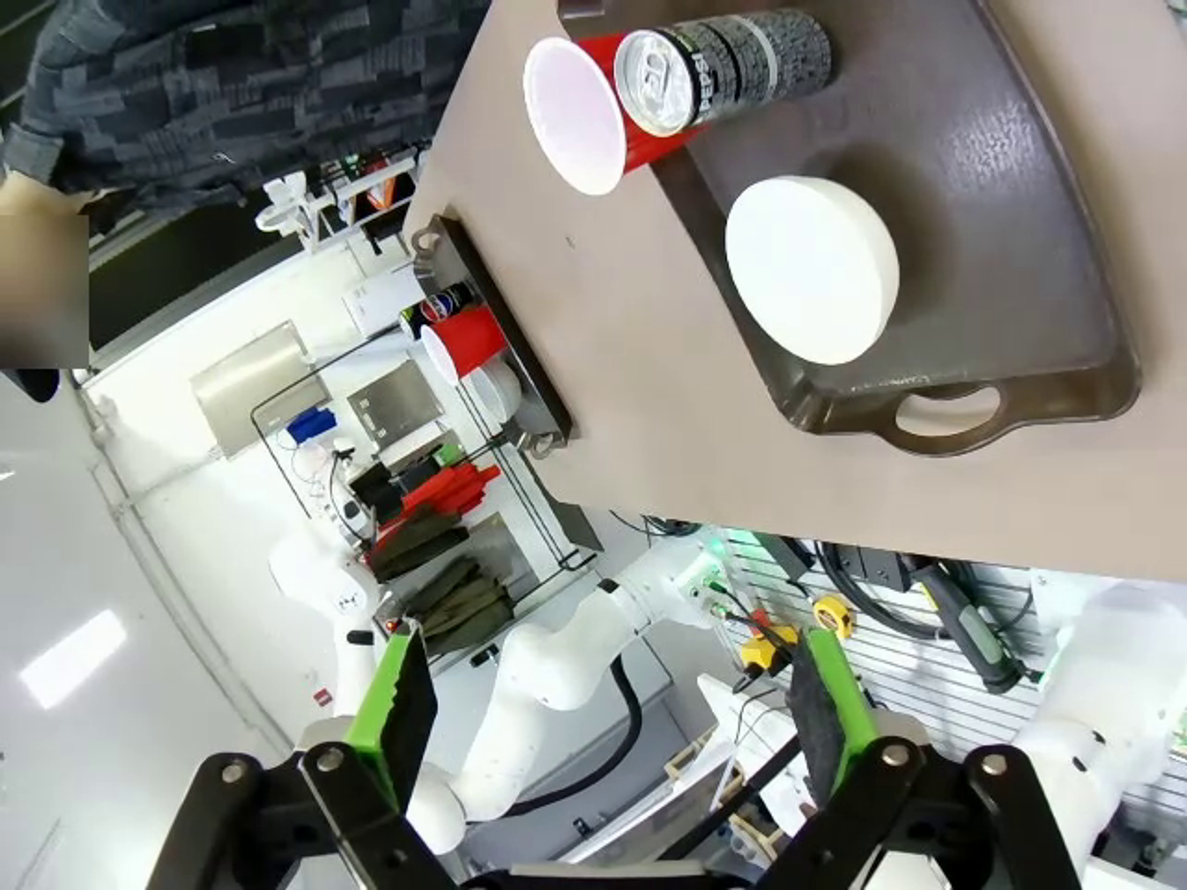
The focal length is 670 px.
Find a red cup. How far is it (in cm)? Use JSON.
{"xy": [464, 342], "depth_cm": 95.2}
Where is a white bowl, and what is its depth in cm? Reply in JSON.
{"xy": [809, 249], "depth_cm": 34.0}
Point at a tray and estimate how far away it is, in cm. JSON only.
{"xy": [930, 121], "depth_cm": 28.3}
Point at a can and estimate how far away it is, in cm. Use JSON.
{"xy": [687, 75], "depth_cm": 25.7}
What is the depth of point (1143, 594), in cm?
43.2
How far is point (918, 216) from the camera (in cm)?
32.6
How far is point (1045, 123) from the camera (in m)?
0.220
